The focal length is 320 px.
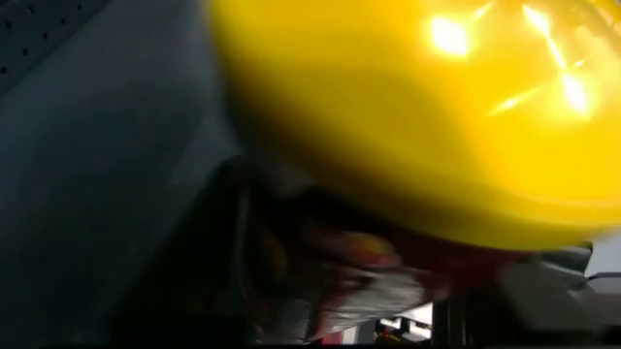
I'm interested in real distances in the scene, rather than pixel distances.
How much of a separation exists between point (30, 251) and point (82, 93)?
14.0 centimetres

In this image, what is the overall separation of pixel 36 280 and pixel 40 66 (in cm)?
19.7

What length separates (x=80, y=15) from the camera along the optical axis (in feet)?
0.99

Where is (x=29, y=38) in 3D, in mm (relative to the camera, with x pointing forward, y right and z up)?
(262, -233, 119)

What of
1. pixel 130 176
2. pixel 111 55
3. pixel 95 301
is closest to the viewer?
pixel 95 301

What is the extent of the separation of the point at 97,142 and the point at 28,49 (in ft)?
0.35

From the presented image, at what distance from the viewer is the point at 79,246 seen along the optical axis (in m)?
0.21

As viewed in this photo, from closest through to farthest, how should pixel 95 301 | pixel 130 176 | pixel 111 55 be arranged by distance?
pixel 95 301
pixel 130 176
pixel 111 55

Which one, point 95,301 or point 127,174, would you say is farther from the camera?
point 127,174

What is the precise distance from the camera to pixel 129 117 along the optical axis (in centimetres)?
26.7

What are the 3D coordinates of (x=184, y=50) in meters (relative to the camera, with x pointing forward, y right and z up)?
(0.322, -0.128, 0.134)

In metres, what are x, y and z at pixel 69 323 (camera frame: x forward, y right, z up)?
(0.185, -0.141, -0.083)

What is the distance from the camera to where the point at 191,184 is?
0.24 metres

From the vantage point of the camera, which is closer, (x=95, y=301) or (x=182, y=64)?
(x=95, y=301)

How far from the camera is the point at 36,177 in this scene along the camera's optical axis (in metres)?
0.23

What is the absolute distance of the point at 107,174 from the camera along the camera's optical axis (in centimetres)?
23.6

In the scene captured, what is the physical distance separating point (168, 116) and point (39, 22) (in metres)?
0.13

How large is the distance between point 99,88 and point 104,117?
0.04m

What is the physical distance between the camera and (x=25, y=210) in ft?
0.70

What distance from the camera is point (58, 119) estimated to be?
25.3 cm

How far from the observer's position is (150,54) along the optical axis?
12.22 inches

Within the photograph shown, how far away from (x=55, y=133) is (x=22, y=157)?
1.09 inches

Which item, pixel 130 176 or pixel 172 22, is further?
pixel 172 22
